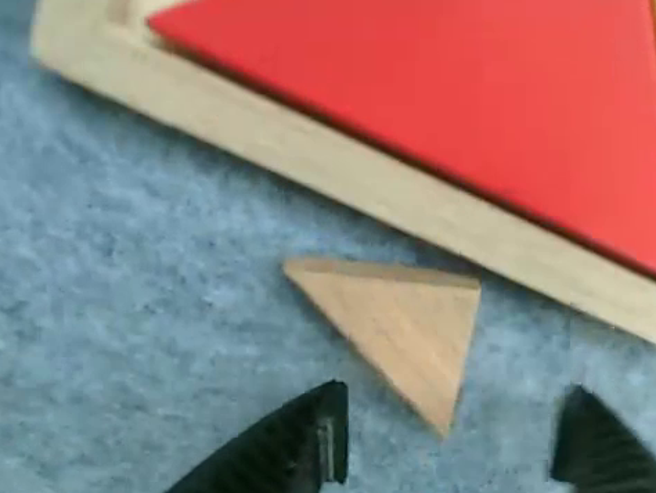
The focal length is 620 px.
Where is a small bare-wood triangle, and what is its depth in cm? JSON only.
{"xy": [399, 316], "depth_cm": 10.9}
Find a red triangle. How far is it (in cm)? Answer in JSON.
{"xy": [454, 75], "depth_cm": 9.1}
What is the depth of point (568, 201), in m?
0.10
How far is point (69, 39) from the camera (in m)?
0.09
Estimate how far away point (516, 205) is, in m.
0.10
